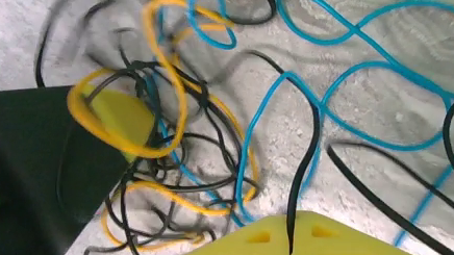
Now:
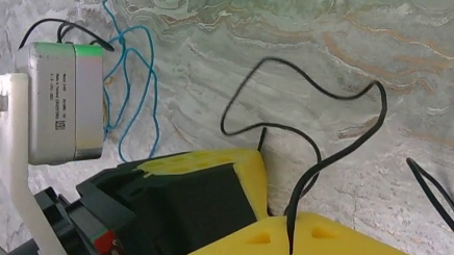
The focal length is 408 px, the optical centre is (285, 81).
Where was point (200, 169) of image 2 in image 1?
moved
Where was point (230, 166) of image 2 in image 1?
moved
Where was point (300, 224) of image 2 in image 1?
on the gripper
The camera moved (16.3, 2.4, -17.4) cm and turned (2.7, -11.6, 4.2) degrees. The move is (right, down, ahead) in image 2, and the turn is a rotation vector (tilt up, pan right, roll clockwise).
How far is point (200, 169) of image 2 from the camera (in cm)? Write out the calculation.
Match in image 1: it moved, so can't triangulate
Depth by eye: about 18.0 cm
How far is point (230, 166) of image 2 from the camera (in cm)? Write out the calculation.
Match in image 1: it moved, so can't triangulate
Depth by eye: about 18.4 cm
